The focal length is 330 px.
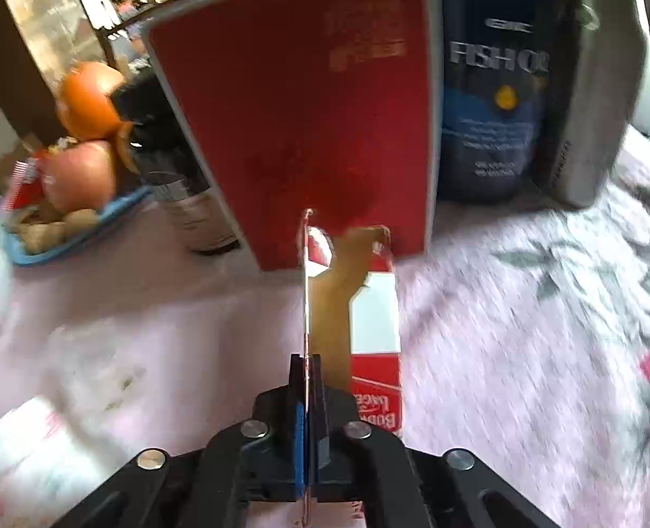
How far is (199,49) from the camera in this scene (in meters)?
0.085

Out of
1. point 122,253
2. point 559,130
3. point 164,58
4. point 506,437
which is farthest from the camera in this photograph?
point 122,253

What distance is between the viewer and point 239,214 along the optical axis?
0.143 metres

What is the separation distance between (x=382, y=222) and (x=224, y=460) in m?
0.119

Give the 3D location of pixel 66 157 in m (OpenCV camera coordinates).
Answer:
(-0.231, -0.101, 0.218)

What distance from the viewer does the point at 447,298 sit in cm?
15.2

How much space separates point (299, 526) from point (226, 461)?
0.070 meters

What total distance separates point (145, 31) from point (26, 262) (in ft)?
0.899

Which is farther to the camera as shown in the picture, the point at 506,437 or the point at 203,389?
the point at 203,389

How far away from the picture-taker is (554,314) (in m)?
0.135

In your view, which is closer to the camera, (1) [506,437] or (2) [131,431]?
(1) [506,437]

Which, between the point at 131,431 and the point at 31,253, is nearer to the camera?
the point at 131,431

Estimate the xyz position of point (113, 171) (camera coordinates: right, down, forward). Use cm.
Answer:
(-19.1, -8.8, 24.8)

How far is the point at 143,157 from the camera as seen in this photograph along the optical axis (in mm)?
150

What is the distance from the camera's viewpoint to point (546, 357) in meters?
0.124

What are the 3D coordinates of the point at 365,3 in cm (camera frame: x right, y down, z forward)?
(1.4, -8.0, 7.8)

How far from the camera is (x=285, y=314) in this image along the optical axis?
163 mm

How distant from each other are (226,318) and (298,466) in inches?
4.31

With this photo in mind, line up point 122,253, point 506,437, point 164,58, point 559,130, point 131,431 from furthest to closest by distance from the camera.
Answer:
point 122,253
point 559,130
point 131,431
point 506,437
point 164,58

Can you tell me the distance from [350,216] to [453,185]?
7.6cm

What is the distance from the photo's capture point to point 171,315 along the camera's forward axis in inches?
6.87

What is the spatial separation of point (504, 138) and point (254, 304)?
0.161 meters

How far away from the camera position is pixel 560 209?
176mm
